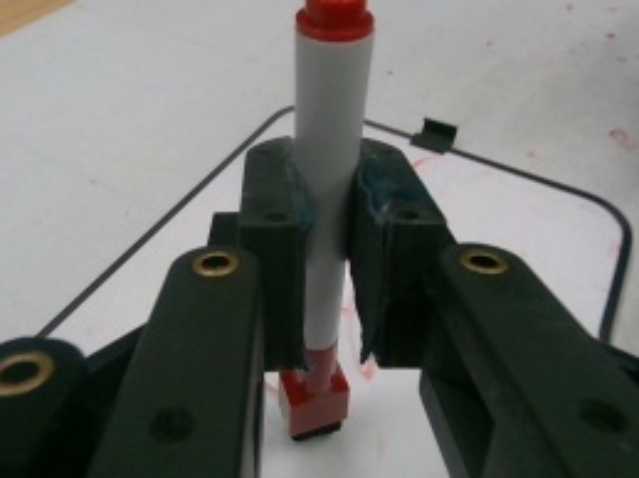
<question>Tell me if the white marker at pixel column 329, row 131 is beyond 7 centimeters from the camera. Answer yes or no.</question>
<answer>yes</answer>
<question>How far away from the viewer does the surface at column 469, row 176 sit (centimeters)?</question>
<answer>Roughly 23.2 centimeters.</answer>
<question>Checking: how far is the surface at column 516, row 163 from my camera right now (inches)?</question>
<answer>Roughly 9.6 inches from the viewpoint.</answer>
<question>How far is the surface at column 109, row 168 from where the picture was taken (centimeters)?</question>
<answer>Estimated at 23.7 centimeters.</answer>
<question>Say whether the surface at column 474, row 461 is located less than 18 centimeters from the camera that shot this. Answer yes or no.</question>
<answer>yes</answer>
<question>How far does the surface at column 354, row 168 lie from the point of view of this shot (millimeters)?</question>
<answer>Around 100 millimeters.</answer>
